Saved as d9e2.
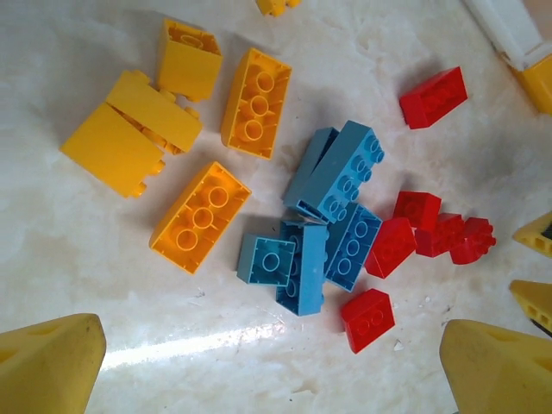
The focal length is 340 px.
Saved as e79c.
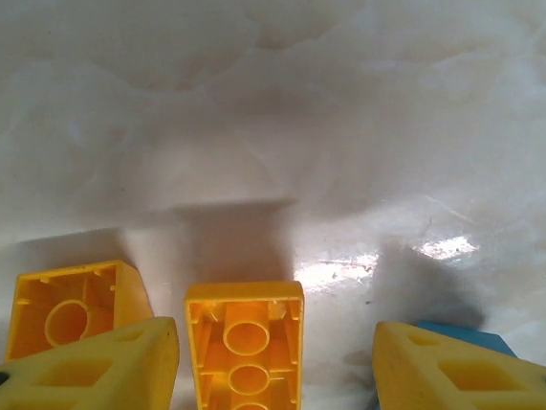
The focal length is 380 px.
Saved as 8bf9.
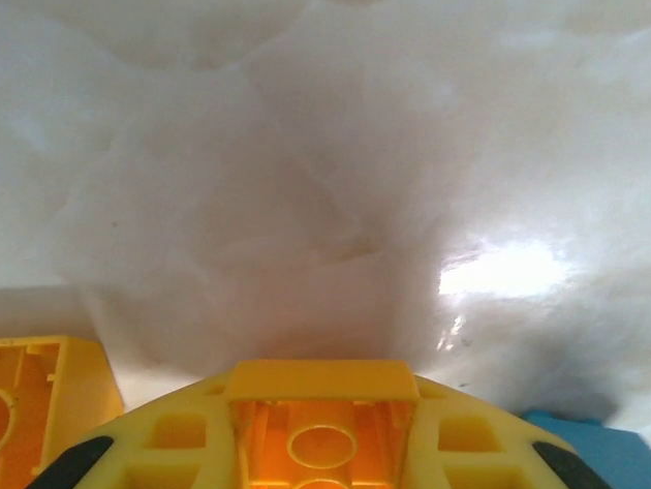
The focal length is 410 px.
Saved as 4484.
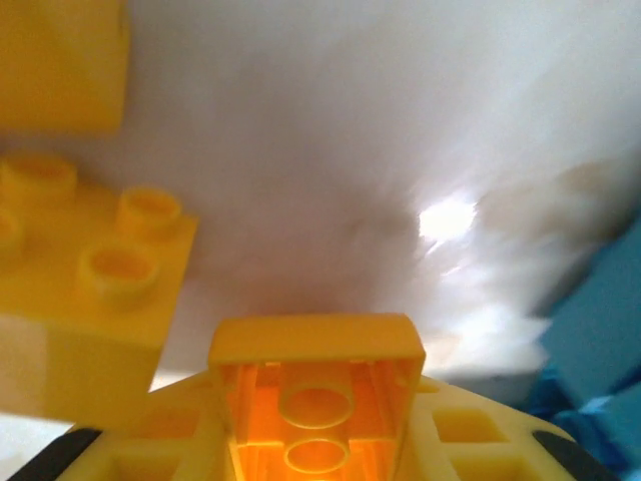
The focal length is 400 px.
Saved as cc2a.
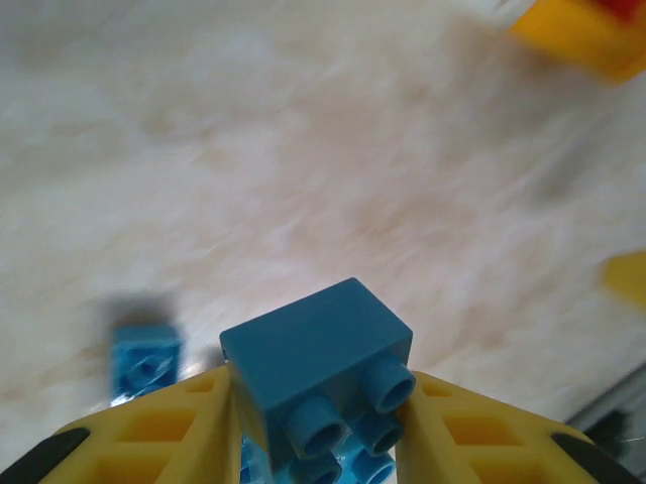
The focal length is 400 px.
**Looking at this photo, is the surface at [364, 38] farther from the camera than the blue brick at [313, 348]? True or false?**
true

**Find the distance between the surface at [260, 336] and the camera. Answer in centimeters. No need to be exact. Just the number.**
8

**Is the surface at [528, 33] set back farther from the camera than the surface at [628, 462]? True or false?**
false

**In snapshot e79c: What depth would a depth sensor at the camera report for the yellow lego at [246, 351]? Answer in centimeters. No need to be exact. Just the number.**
11

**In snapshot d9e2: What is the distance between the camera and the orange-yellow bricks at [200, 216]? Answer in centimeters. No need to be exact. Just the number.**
21

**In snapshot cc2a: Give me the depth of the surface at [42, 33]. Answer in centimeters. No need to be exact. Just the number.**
16

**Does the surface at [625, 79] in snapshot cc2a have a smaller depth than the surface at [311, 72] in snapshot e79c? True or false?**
false

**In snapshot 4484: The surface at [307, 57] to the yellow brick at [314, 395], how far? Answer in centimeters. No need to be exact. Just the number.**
6

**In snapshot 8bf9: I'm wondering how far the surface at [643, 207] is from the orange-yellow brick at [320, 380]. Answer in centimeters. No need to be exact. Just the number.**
7

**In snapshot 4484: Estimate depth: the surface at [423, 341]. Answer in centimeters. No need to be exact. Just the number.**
10

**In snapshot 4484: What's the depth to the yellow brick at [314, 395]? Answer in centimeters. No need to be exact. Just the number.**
7

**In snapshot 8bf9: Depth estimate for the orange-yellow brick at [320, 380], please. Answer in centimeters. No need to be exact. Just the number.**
7

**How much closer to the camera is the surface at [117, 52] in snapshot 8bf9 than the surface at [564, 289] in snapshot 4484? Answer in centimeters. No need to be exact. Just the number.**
3

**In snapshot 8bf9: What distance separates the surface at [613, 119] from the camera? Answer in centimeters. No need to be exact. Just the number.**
7

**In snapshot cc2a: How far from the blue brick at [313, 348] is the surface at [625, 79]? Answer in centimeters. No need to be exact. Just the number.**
32

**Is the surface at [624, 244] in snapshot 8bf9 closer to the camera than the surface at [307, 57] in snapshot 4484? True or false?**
false

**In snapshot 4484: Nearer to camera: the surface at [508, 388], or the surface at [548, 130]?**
surface at [548, 130]

